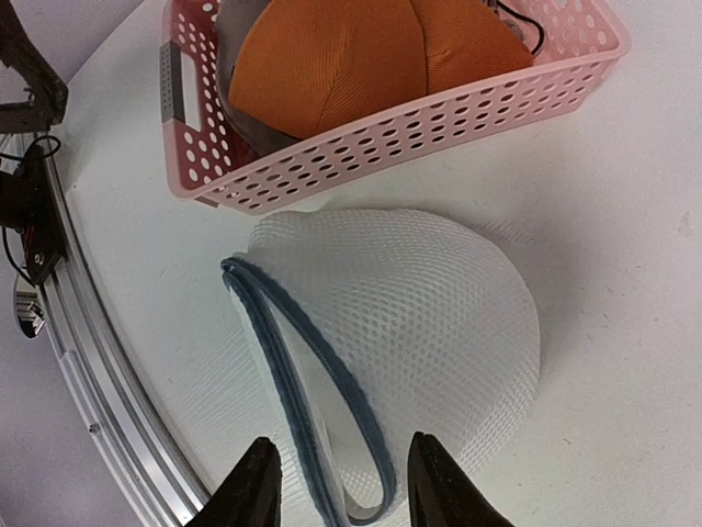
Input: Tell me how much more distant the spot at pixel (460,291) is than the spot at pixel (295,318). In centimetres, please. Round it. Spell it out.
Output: Three centimetres
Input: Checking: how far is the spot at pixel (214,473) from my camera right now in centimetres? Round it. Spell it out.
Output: Twenty-seven centimetres
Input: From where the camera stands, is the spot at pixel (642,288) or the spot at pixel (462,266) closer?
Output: The spot at pixel (462,266)
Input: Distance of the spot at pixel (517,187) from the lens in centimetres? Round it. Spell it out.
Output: Twenty-four centimetres
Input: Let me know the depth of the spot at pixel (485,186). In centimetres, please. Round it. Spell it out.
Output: Twenty-four centimetres
